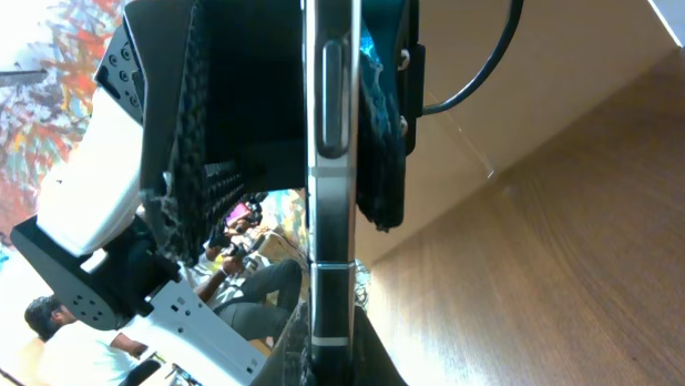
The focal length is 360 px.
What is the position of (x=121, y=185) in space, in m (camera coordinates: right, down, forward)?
(-0.173, -0.006, 0.278)

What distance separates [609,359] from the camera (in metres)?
0.37

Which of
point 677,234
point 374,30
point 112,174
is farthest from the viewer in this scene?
point 677,234

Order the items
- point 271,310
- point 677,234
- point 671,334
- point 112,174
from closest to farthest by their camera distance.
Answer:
1. point 112,174
2. point 671,334
3. point 677,234
4. point 271,310

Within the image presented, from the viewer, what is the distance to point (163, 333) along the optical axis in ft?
1.17

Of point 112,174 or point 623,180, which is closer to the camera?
point 112,174

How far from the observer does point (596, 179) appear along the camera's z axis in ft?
1.93

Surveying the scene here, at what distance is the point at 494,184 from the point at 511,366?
455 millimetres

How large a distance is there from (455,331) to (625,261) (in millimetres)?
244

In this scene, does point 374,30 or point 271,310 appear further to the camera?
point 271,310

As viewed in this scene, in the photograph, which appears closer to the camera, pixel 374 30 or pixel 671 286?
pixel 374 30

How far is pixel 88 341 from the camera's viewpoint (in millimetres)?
2012

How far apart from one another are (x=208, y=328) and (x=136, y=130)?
9.39 inches

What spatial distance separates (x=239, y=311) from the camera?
1.68 meters

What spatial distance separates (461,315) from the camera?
0.57 m

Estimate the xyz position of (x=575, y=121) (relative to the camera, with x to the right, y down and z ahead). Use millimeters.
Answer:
(499, -153, 769)

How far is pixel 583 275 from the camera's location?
46.6 centimetres

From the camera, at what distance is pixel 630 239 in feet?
1.50

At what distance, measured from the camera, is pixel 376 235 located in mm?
931

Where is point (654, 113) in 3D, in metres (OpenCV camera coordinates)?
(0.526, -0.134, 0.606)

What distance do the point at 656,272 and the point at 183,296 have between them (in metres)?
0.52

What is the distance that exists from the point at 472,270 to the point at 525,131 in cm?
35.6

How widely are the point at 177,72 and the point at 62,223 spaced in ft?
1.03
